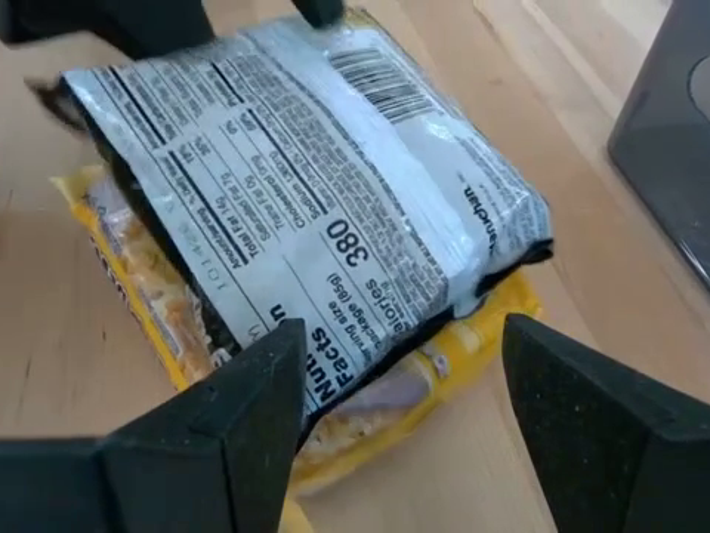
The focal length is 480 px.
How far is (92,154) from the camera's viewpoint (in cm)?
21.6

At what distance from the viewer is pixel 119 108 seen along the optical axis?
0.401 feet

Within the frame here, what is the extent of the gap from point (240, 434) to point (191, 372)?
0.06 meters

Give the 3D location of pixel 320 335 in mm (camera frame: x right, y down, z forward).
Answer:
(-8, 15, 106)

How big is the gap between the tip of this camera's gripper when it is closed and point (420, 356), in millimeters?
21

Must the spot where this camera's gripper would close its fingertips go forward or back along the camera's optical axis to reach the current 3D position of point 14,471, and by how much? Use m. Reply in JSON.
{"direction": "back", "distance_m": 0.073}

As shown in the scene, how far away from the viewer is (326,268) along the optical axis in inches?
4.35

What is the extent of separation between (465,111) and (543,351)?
0.19m

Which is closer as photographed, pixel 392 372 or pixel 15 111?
pixel 392 372

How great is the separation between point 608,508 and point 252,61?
135 mm

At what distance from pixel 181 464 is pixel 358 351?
0.06m

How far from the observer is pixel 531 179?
0.738ft

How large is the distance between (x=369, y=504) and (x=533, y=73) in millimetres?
248

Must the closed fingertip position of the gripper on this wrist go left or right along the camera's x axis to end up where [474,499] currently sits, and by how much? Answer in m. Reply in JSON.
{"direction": "right", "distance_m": 0.024}

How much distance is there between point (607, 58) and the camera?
0.964ft

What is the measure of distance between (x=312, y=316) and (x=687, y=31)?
0.19 meters

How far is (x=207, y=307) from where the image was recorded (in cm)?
10.4

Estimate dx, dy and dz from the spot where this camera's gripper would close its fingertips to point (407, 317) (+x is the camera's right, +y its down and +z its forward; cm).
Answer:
(0.2, -0.7, 0.1)

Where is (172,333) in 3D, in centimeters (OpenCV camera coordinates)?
(-4.7, 1.7, 12.5)

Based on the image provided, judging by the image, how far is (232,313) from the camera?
10.3 cm

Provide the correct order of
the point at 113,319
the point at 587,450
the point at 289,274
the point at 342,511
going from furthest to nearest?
1. the point at 113,319
2. the point at 342,511
3. the point at 289,274
4. the point at 587,450

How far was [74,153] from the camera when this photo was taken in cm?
21.6

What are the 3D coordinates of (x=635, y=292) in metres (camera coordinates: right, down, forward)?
(0.109, 0.010, 0.189)

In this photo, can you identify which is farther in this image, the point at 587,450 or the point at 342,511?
the point at 342,511

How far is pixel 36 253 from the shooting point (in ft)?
0.60

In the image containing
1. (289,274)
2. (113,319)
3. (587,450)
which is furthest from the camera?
(113,319)

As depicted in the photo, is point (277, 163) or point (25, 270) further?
point (25, 270)
